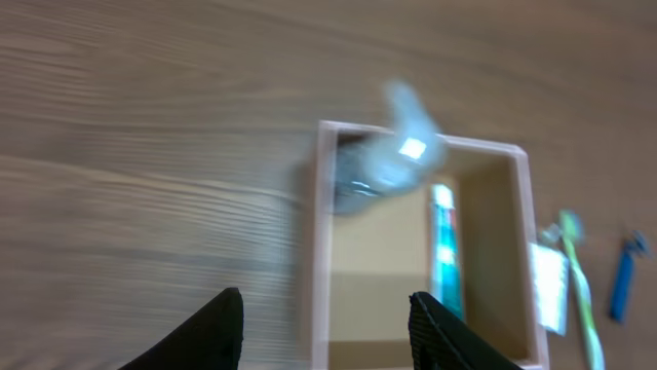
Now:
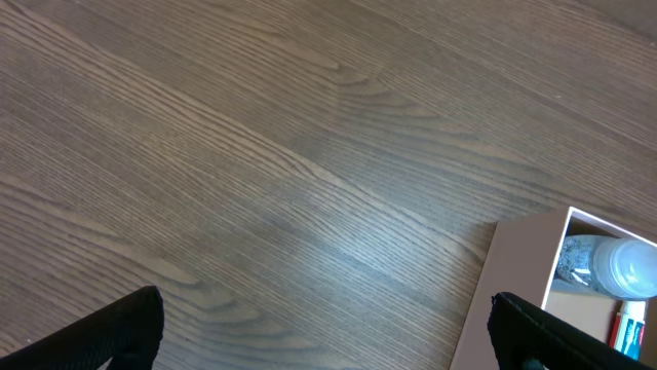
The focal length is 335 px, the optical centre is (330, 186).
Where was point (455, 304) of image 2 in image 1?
[286, 257]
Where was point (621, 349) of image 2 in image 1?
[440, 236]
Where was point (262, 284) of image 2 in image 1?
[55, 324]
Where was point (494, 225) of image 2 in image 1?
[303, 166]
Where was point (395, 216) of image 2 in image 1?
[196, 192]
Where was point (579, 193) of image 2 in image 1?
[376, 109]
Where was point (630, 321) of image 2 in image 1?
[442, 209]
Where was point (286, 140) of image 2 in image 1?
[34, 151]
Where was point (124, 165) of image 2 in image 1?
out of view
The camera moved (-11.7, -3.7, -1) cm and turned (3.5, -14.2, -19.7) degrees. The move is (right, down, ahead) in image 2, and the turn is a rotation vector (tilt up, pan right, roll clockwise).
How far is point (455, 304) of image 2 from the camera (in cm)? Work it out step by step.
Match in image 1: (286, 257)
Lens distortion: small
Without the rotation = (286, 257) rotated by (-3.5, 14.2, 19.7) degrees = (343, 273)
Parallax in x = 343 - 455 = -112 px
Pixels from centre = 343 - 330 = 13 px
Depth = (focal length * move right - pixels from centre * move ahead) / parallax = (335 * (-11.7) - 13 * (-1)) / (-112) = (-3919.5 - (-13)) / (-112) = -3906.5 / (-112) = 34.9 cm
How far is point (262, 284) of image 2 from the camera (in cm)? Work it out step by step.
Match in image 1: (55, 324)
Lens distortion: small
Without the rotation = (55, 324) rotated by (-3.5, 14.2, 19.7) degrees = (141, 249)
Parallax in x = 141 - 262 = -121 px
Pixels from centre = 141 - 330 = -189 px
Depth = (focal length * move right - pixels from centre * move ahead) / parallax = (335 * (-11.7) - (-189) * (-1)) / (-121) = (-3919.5 - 189) / (-121) = -4108.5 / (-121) = 34.0 cm
